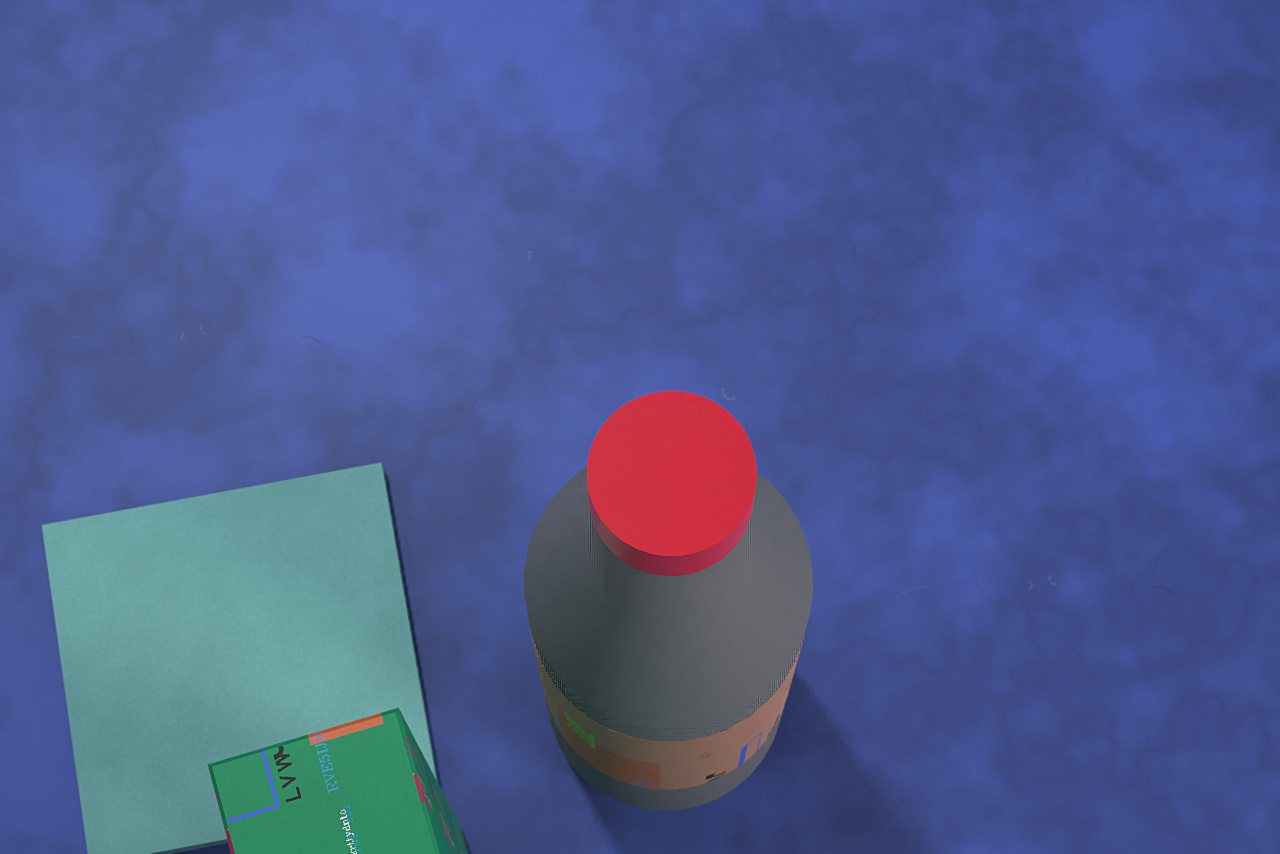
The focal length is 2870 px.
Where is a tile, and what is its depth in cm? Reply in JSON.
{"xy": [223, 643], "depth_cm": 72.5}
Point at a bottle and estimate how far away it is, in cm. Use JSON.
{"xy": [667, 605], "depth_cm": 54.2}
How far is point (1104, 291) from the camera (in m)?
0.756
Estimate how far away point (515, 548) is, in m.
0.738
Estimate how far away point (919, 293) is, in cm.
75.6
